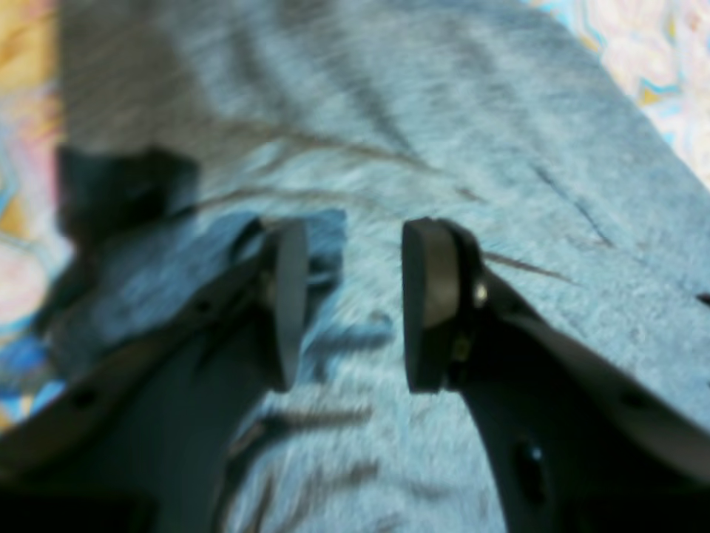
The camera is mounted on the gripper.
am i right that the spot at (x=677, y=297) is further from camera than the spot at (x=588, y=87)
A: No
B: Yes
B

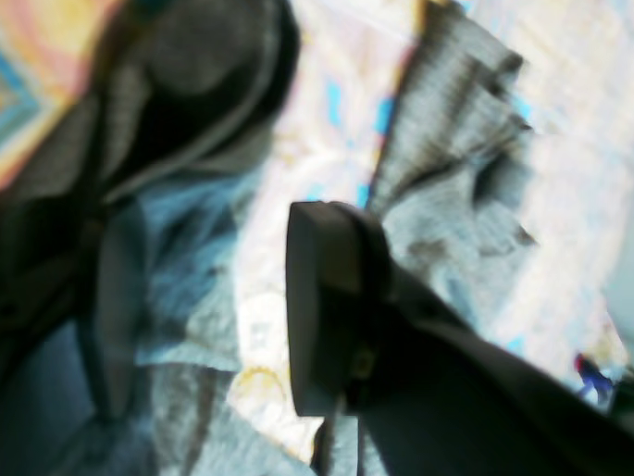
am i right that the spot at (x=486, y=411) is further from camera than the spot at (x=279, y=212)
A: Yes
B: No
B

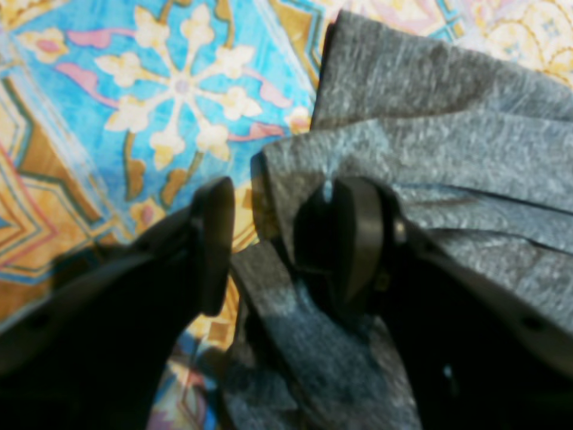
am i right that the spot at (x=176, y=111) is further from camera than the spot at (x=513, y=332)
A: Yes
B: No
A

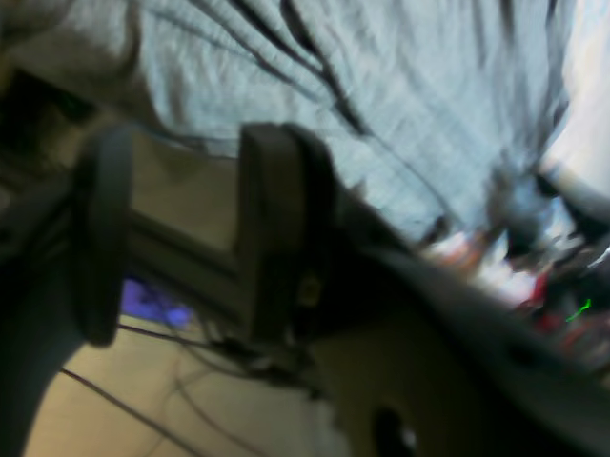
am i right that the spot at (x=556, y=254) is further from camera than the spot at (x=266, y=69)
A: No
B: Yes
B

